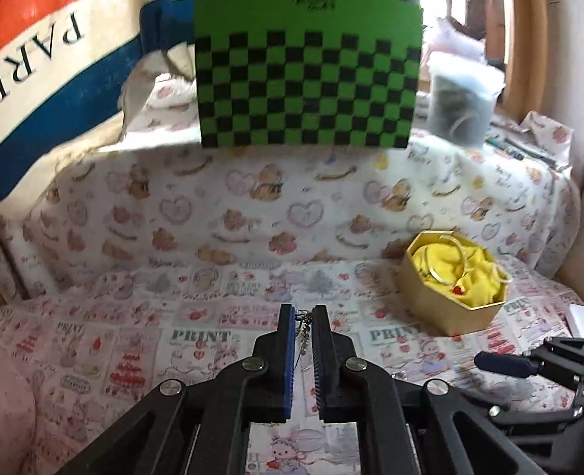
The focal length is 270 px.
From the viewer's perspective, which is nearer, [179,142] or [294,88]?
[294,88]

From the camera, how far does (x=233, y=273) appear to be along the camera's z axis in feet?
0.903

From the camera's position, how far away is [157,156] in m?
0.216

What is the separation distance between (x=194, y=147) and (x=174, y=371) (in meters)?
0.191

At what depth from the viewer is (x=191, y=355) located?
191 millimetres

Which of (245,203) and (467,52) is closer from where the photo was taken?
(245,203)

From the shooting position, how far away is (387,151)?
0.226 metres

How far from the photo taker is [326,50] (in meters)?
0.154

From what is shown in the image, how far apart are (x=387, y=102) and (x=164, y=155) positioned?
0.198m

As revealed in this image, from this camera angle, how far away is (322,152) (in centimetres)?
22.7

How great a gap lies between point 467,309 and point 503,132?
1.091 feet

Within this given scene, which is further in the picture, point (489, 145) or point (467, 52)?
point (467, 52)

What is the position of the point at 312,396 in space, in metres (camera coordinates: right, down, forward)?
(0.015, 0.117, 0.170)

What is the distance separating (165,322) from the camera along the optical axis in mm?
217

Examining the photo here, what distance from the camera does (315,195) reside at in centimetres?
25.4

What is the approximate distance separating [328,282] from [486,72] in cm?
29.4

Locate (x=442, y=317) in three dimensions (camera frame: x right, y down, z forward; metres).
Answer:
(0.138, 0.073, 0.207)
